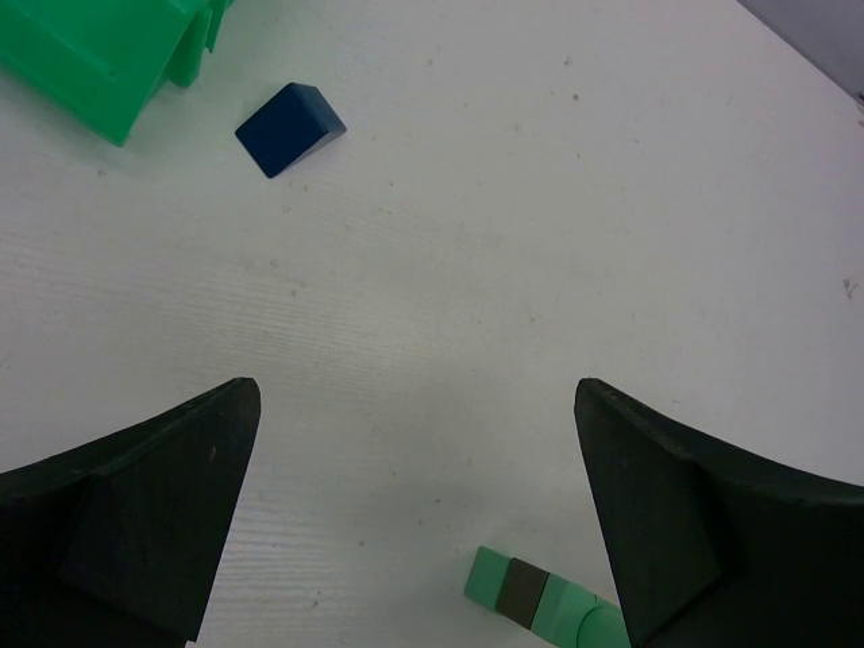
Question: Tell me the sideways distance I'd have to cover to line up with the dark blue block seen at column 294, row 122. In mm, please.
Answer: left: 64

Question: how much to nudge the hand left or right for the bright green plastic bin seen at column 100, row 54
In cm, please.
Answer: left: 12.1

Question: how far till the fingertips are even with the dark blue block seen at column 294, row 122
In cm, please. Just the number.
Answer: 17.2

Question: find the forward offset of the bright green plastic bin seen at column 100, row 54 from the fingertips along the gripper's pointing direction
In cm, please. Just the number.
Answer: 13.0

